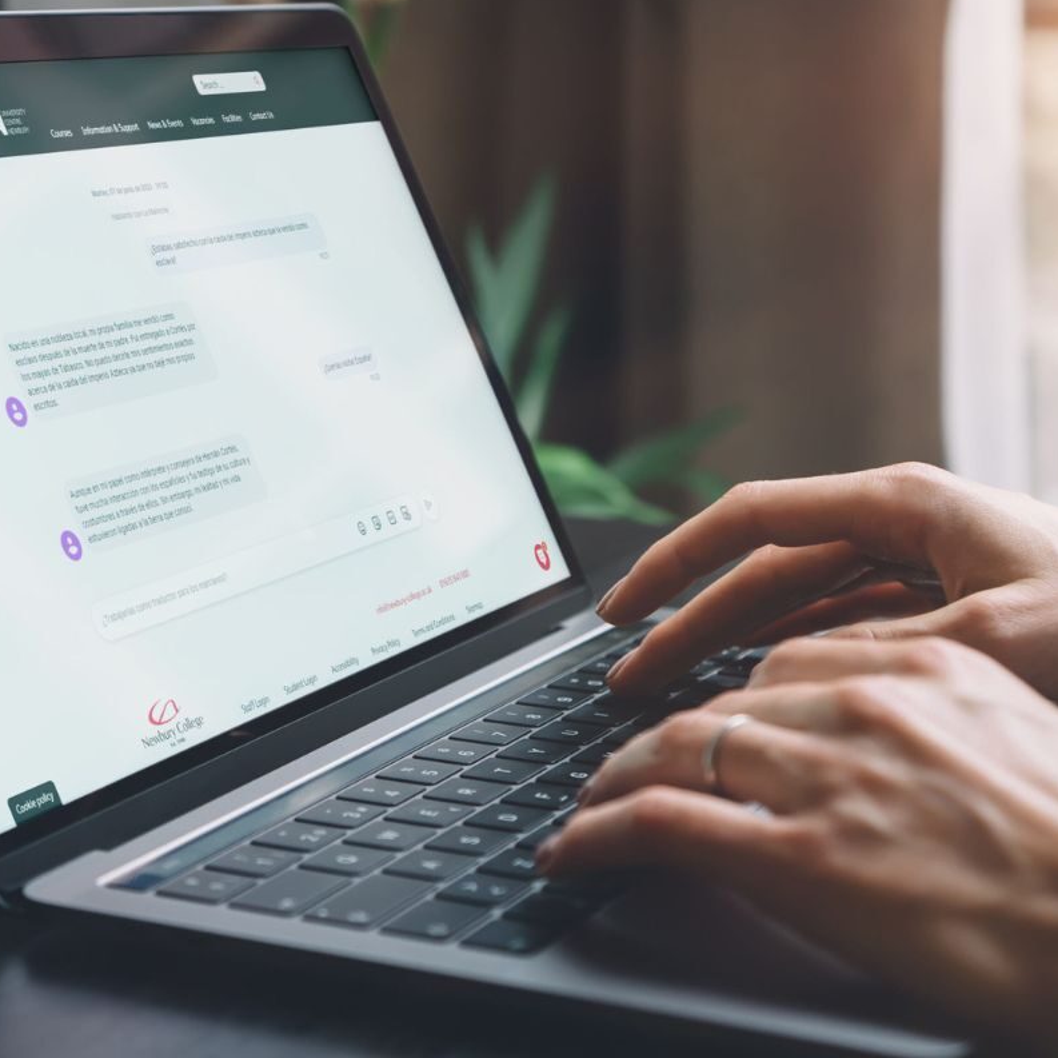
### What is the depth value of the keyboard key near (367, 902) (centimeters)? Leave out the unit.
60.4

